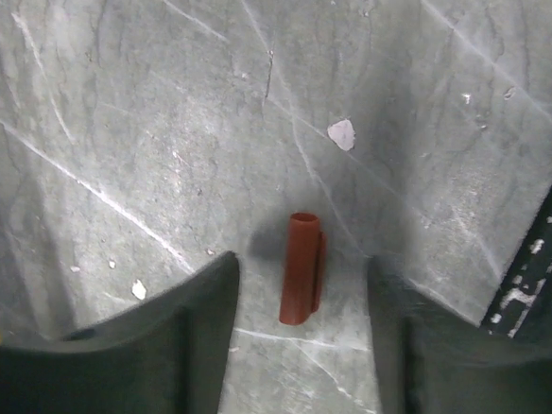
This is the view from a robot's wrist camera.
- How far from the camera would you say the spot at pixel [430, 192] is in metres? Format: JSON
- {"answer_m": 0.137}
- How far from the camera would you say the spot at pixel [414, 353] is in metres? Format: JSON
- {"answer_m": 0.067}
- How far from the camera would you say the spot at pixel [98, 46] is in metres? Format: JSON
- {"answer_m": 0.149}
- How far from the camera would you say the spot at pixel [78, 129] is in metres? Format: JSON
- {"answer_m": 0.160}
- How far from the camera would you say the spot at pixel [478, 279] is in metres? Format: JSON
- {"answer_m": 0.143}
